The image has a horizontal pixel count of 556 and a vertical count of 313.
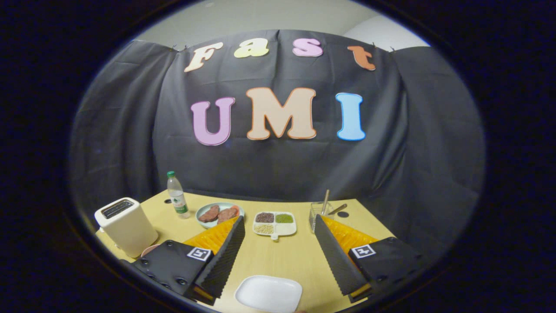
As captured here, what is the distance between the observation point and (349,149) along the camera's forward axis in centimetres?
69.5

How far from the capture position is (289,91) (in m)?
0.645

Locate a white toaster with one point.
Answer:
[127,225]

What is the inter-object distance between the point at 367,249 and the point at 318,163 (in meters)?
0.671

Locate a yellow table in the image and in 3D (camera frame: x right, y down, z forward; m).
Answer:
[286, 256], at (0.014, 0.325, 0.336)

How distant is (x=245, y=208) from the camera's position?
626 mm

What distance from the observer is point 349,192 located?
2.425 ft

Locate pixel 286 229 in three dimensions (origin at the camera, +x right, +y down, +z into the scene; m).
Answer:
(0.015, 0.279, 0.460)

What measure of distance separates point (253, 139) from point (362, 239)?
690 mm

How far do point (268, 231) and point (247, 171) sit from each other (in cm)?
40.6

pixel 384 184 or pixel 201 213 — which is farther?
pixel 384 184

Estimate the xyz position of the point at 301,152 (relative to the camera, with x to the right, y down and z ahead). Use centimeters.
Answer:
(10.0, -5.6, 70.9)

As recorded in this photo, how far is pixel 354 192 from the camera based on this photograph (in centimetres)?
74.0

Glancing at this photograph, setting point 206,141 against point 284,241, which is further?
point 206,141

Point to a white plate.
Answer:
[269,293]

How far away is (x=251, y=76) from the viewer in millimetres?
633

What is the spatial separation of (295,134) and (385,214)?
0.863m

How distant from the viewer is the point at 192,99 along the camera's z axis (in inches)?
26.39

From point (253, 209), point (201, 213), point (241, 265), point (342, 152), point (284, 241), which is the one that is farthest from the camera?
point (342, 152)

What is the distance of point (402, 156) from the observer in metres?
0.651
